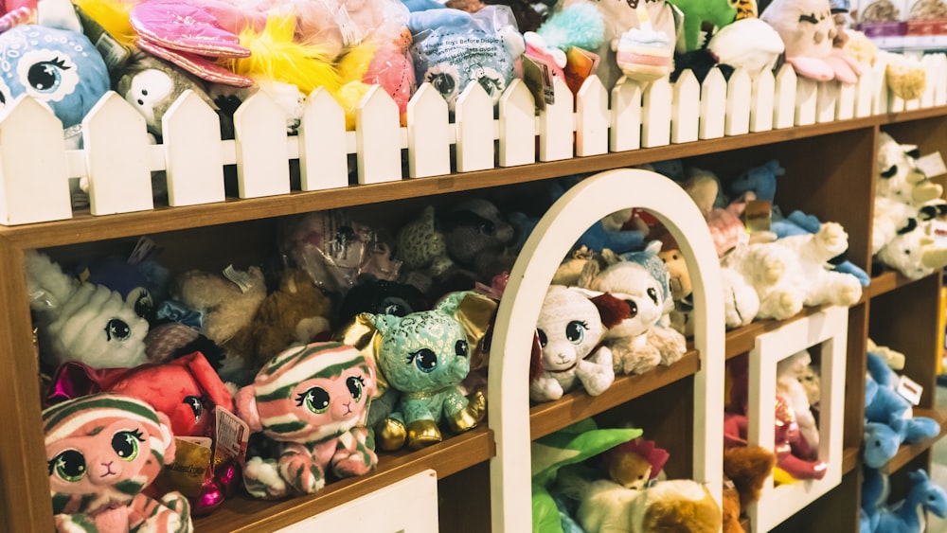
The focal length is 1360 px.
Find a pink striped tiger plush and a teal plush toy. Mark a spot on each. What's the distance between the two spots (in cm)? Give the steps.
Pink striped tiger plush: at (309, 418), depth: about 158.7 cm
Teal plush toy: at (425, 375), depth: about 169.5 cm
Offset across the image: about 13.9 cm
Depth offset = 169.5 - 158.7 = 10.8 cm
Total distance = sqrt(offset across the image^2 + depth offset^2) = sqrt(13.9^2 + 10.8^2) = 17.6 cm
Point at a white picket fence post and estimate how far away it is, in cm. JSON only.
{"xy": [116, 157], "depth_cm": 139.5}
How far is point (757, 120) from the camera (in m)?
2.177
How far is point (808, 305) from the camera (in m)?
2.413
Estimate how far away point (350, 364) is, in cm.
162.1
